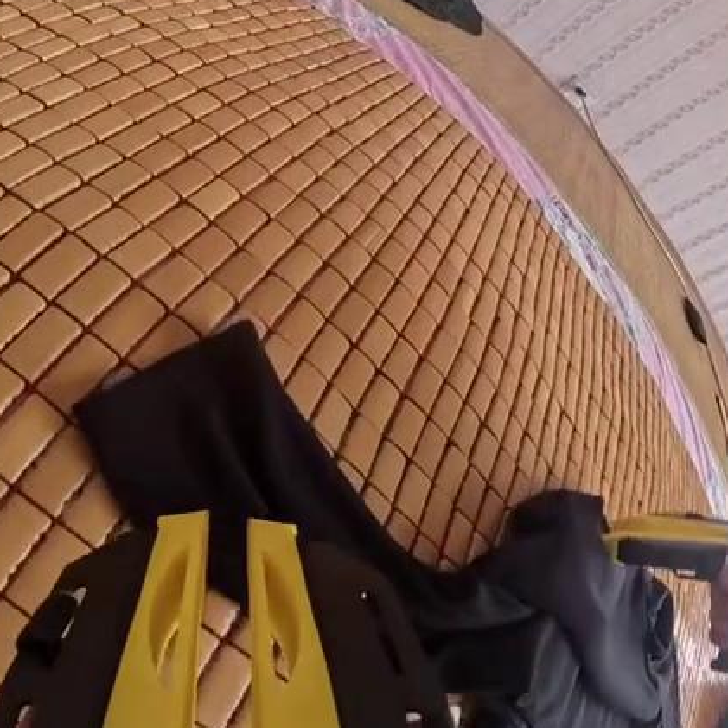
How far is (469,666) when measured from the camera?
0.28 metres

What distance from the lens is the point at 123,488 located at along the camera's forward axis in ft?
0.70

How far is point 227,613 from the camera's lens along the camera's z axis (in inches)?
8.76

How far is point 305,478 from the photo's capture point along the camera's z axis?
0.913 ft

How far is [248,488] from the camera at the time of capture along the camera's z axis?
248mm

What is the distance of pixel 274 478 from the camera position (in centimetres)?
26.3

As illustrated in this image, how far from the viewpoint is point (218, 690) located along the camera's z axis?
20.0 cm
